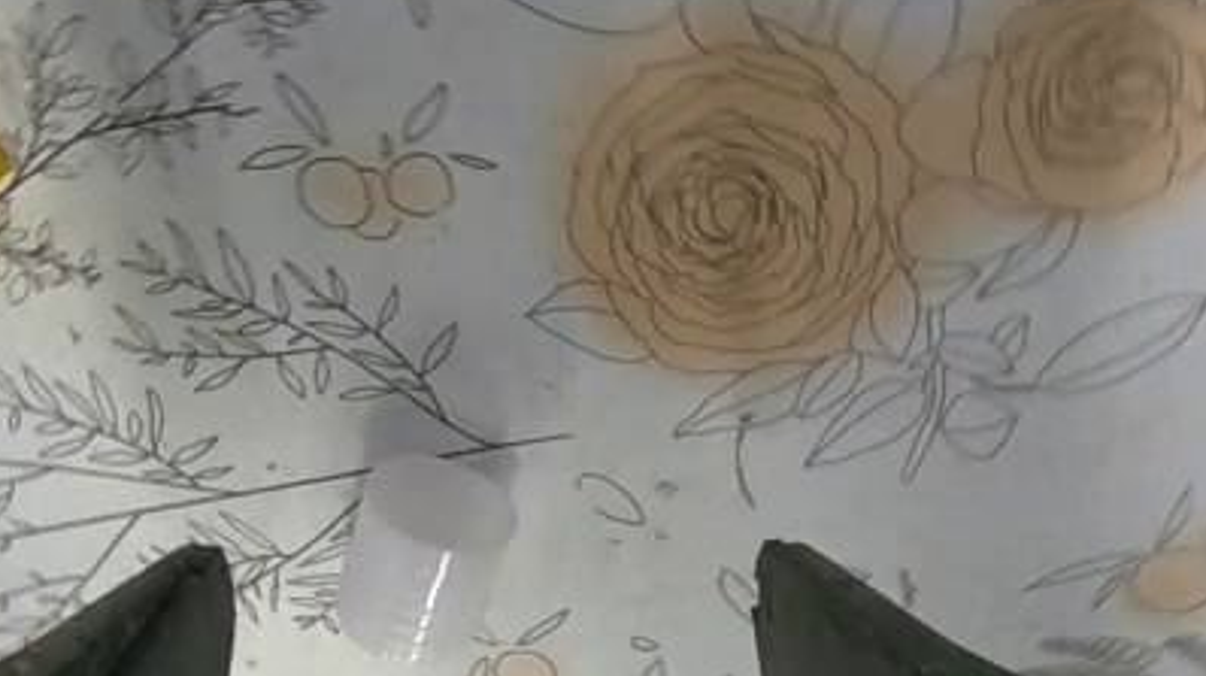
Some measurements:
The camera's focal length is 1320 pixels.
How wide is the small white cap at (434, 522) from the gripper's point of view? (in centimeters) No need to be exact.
2 centimeters
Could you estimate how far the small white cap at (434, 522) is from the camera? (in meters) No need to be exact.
Close to 0.18 meters.
